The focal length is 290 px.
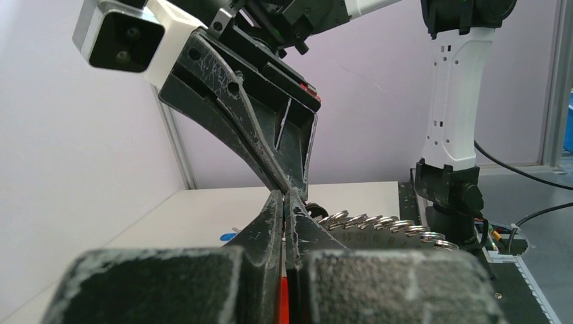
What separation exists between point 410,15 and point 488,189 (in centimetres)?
42.9

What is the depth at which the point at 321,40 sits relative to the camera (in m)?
0.74

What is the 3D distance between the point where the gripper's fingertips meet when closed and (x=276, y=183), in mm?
18

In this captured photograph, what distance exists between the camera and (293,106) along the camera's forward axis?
209 mm

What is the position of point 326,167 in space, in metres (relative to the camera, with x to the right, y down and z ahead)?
(0.110, 0.008, 0.866)

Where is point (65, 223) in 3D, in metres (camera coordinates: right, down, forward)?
(-0.502, 0.134, 0.648)

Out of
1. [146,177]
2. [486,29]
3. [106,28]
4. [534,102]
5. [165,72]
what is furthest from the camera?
[146,177]

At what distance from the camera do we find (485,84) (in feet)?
2.18

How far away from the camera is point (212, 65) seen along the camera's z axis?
0.594ft

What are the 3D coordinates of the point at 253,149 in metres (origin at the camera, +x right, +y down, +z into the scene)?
(-0.022, -0.009, 0.176)

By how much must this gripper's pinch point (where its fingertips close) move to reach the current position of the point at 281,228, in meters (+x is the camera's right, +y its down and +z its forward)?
(0.000, 0.004, -0.052)

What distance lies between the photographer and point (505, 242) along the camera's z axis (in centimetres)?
47.3

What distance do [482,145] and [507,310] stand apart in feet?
1.54

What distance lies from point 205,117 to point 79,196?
2.178ft

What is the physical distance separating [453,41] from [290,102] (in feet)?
1.00

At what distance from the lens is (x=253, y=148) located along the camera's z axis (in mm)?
175

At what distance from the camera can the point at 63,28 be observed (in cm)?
66.2

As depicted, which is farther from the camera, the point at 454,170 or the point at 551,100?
the point at 551,100

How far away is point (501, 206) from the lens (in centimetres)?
57.4

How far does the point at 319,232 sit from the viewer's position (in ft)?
0.30

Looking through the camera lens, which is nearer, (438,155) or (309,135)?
(309,135)

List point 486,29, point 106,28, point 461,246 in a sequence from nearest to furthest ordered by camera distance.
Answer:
1. point 106,28
2. point 486,29
3. point 461,246

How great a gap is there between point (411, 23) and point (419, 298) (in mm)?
771

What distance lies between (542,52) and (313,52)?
497 mm

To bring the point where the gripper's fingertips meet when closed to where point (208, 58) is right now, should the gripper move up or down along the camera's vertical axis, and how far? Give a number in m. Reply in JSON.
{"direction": "up", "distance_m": 0.083}

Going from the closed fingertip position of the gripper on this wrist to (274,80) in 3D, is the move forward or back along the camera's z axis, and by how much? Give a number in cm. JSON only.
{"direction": "forward", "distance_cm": 5.4}

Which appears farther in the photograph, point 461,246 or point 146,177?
point 146,177
